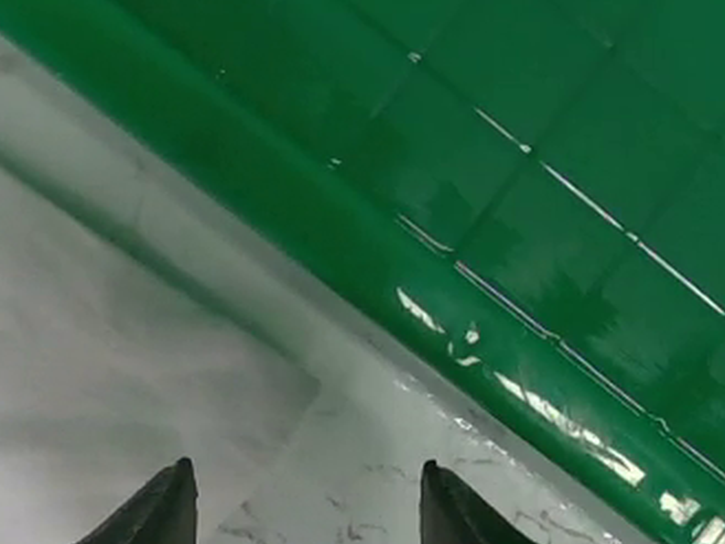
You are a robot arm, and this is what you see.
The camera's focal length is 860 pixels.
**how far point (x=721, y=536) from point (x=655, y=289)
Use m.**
~0.050 m

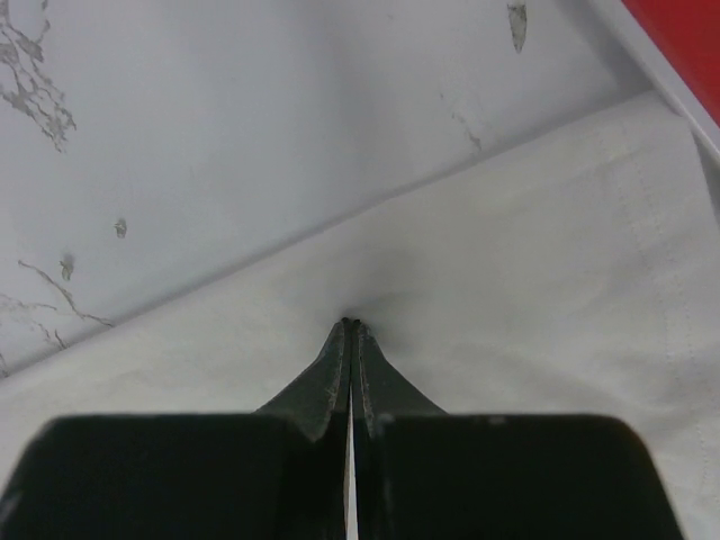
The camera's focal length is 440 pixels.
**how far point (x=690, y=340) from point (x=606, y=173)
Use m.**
~0.062 m

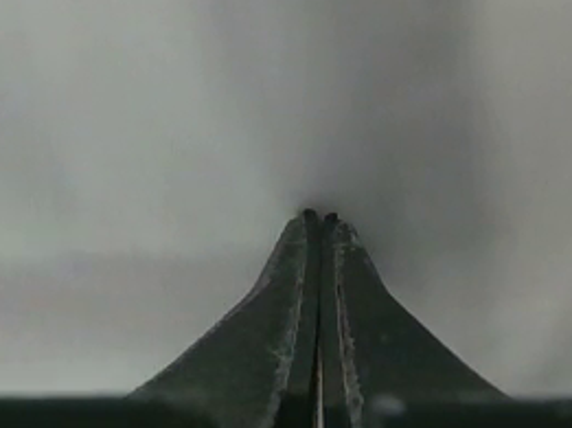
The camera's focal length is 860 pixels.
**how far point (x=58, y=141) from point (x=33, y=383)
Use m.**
~0.048 m

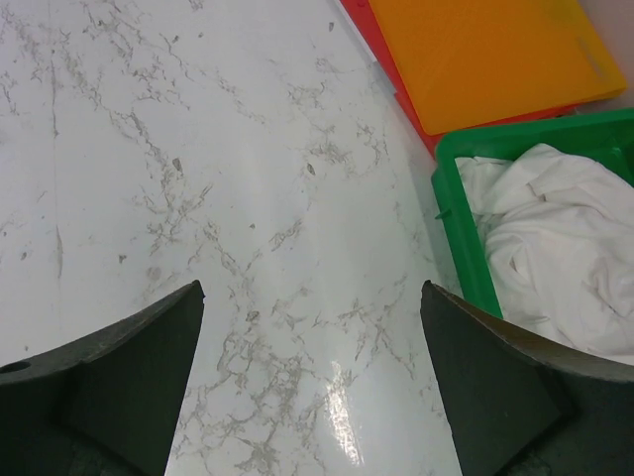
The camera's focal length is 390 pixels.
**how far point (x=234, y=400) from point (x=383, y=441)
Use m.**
~0.130 m

